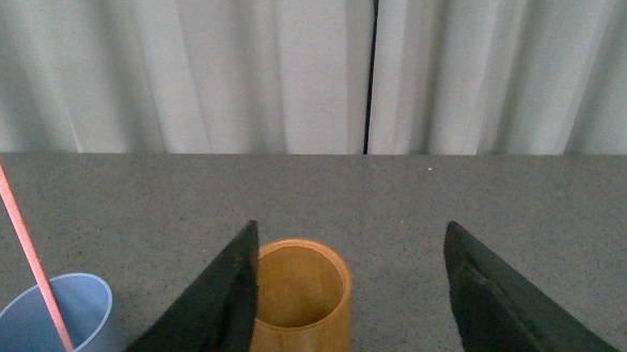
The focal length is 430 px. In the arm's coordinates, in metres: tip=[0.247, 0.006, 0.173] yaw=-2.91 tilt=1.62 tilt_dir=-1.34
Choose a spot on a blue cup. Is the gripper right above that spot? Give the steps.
Blue cup: at (25, 350)
Where the gripper would land: below the image
Error right in the image ≈ -0.224 m
Error up in the image ≈ 0.125 m
Image right, in the arm's axes = (cos(yaw), sin(yaw)) = (cos(-2.91), sin(-2.91)) = (-0.973, -0.230)
Image up, in the arm's axes = (-sin(yaw), cos(yaw)) = (0.230, -0.973)
Move = error right · image right + error up · image up = -0.224 · (-0.973, -0.230) + 0.125 · (0.230, -0.973) = (0.247, -0.070) m
New position = tip + move = (0.247, 0.006) + (0.247, -0.070) = (0.494, -0.064) m
Distance to move = √(0.247² + (-0.070)²) = 0.257 m
Lined up (within 0.02 m)? 0.257 ≥ 0.02, so no
